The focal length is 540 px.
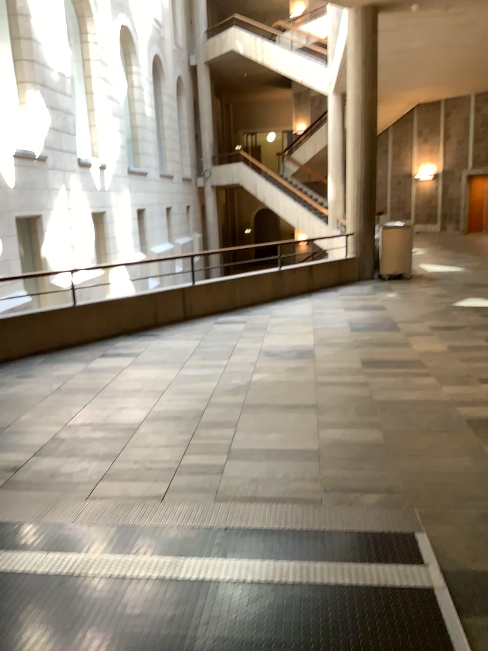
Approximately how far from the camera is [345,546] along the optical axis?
8.50ft

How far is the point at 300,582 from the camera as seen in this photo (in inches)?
90.5

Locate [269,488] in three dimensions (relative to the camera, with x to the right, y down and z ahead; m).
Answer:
(0.15, 0.99, 3.16)

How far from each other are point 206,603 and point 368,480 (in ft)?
4.34

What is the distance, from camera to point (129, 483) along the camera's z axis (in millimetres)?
3287

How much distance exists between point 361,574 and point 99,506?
150 cm

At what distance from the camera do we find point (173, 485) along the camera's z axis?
127 inches

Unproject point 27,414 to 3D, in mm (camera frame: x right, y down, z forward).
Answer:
(-1785, 798, 4508)

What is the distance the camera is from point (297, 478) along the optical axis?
3.27 meters

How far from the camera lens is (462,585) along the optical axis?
2.34 meters

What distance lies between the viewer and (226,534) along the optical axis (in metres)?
2.73

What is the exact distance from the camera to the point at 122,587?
2.35 m

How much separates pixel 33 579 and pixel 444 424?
2862mm

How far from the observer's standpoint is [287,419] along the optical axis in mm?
4164

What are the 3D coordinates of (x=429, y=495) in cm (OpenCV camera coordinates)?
(103, 98, 300)

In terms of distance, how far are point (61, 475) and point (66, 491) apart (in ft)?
0.71
